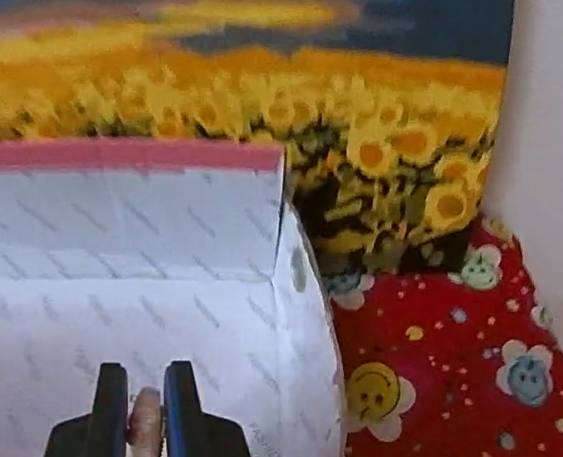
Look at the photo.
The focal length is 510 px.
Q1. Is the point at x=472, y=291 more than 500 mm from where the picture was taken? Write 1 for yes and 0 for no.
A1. 0

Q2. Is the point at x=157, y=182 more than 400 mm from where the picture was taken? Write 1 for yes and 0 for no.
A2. 0

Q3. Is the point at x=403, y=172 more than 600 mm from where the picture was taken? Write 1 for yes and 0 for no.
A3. 0

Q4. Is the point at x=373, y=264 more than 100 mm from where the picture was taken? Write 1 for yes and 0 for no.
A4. 1

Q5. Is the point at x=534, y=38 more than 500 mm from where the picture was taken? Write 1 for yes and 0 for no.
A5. 0

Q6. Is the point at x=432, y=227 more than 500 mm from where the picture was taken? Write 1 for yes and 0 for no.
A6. 0

